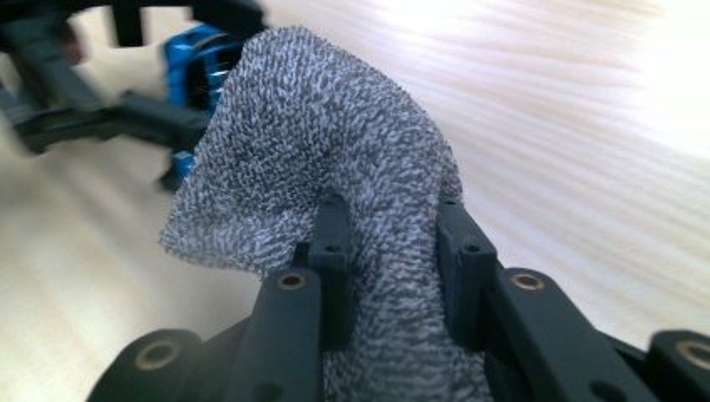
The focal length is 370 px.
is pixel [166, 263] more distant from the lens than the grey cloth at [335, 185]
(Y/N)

Y.

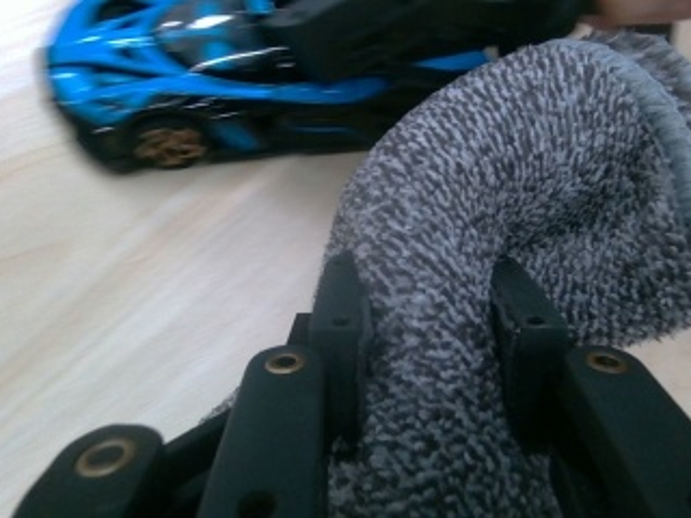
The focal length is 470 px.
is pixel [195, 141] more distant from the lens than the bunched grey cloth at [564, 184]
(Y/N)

Y.

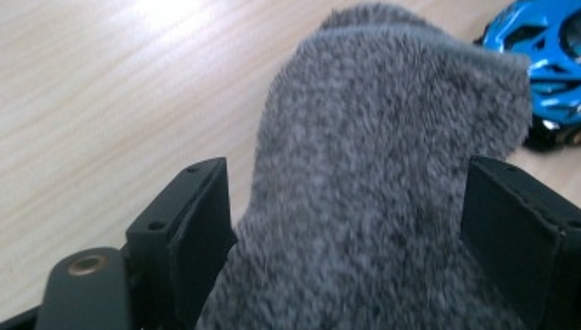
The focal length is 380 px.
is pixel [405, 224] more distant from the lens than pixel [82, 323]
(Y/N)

Y.

